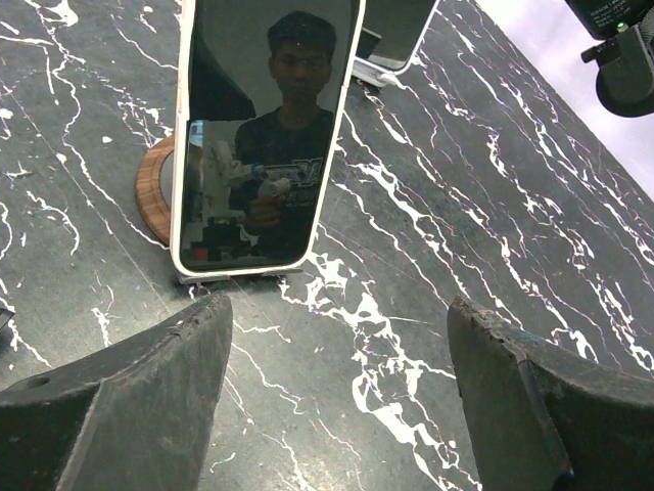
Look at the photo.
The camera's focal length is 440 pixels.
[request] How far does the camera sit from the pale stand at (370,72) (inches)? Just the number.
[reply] 15.0
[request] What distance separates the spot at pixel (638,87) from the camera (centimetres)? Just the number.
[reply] 24.7
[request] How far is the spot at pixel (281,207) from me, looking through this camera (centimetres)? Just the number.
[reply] 22.9
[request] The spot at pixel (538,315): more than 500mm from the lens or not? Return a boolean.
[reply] False
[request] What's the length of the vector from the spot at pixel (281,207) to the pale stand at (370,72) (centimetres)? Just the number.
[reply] 21.0
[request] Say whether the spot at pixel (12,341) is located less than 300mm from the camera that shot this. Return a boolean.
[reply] True
